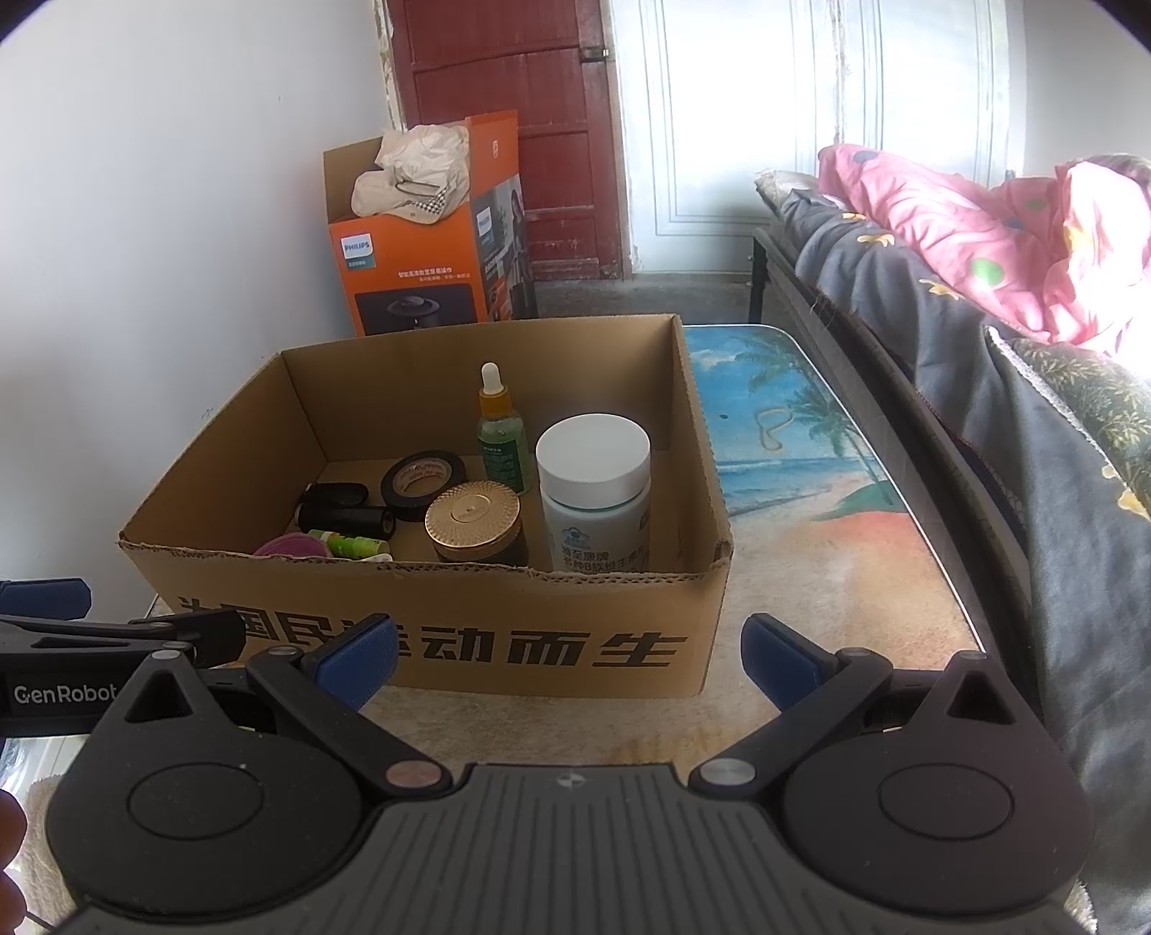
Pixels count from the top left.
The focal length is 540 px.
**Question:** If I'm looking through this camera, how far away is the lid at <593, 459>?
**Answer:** 22.3 cm

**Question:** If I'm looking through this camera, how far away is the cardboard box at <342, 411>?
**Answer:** 38.7 cm

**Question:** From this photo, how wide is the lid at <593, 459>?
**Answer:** 4.7 cm

